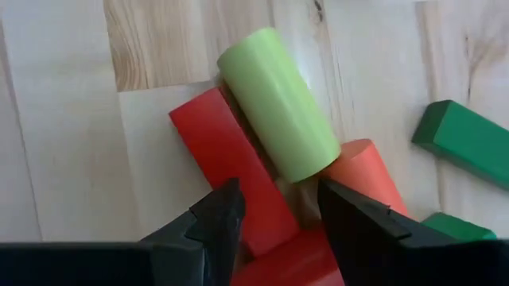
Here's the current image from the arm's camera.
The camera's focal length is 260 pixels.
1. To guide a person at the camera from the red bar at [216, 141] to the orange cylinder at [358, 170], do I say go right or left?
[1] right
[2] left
[1] right
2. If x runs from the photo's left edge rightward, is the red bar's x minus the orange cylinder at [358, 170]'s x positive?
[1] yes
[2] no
[2] no
